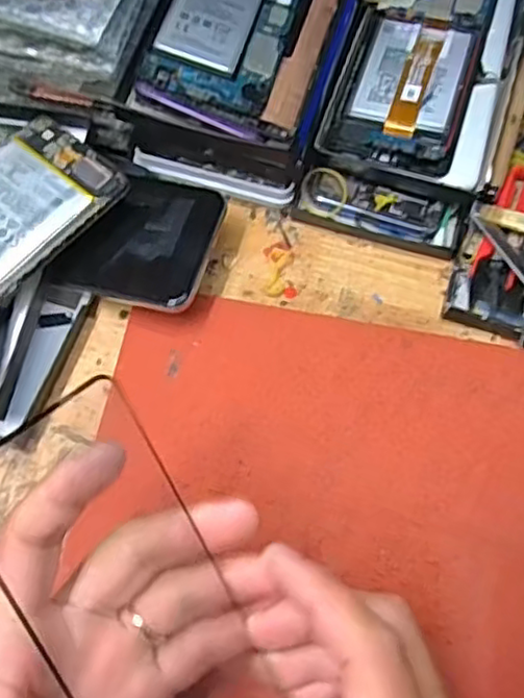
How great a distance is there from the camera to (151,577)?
26.4cm

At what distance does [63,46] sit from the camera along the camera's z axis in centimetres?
34.4

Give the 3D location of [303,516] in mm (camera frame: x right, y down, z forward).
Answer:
(20, 81, 339)

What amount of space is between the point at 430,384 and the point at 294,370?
0.07m

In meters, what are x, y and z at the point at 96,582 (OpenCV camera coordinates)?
(-0.060, 0.084, 0.255)

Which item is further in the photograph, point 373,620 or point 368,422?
point 368,422

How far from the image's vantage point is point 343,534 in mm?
336

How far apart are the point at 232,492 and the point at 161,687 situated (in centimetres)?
9.7

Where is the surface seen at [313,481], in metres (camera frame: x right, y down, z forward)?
(0.025, 0.065, 0.346)

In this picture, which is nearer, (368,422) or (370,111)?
(368,422)

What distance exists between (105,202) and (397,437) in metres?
0.19

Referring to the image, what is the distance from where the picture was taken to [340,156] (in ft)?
1.32

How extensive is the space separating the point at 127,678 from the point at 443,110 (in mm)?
329

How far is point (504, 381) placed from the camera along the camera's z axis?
0.37 m

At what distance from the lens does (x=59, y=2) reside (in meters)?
0.32

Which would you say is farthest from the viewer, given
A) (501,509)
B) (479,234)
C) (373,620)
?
(479,234)

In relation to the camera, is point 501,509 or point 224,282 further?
point 224,282

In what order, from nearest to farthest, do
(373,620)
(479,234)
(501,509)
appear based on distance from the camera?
(373,620)
(501,509)
(479,234)

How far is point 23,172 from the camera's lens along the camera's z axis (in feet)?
1.18

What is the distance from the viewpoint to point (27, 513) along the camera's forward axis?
0.774 ft

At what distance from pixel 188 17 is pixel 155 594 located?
0.29 metres

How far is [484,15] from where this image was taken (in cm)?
42.4

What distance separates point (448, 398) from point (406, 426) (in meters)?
0.03
